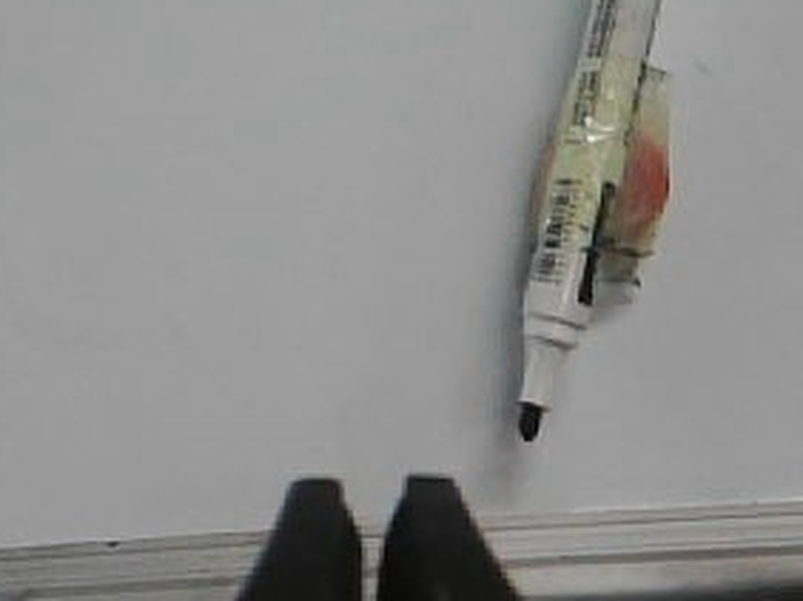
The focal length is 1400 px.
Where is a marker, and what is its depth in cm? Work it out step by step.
Position in the image: (588, 163)
Opposite edges: (556, 137), (628, 155)
Size in pixels = √((628 − 556)² + (155 − 137)²) = 74 px
Actual size ≈ 1.6 cm
Depth = focal length × actual size ÷ size in pixels = 1400 × 1.6 ÷ 74 = 30.3 cm
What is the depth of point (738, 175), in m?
0.331
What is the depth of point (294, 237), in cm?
33.1
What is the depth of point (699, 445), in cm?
31.3
